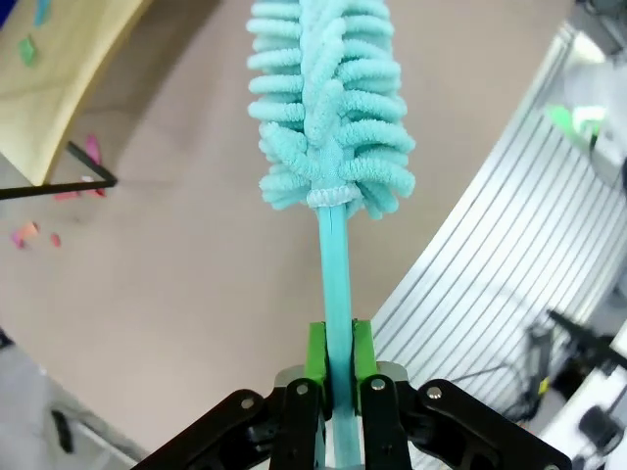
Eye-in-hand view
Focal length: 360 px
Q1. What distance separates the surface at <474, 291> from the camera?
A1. 0.611 m

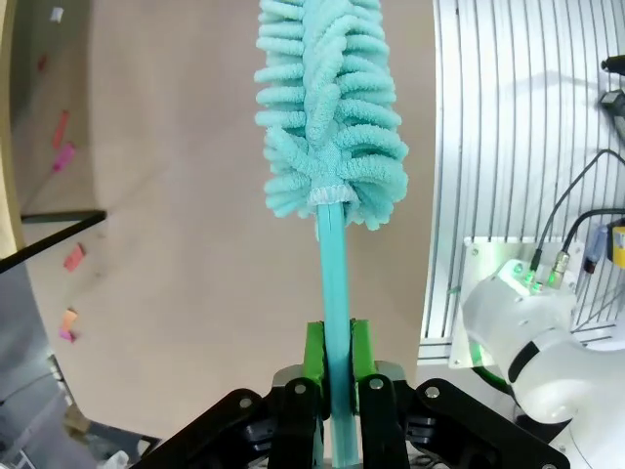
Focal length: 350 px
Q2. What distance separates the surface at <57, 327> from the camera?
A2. 0.465 m

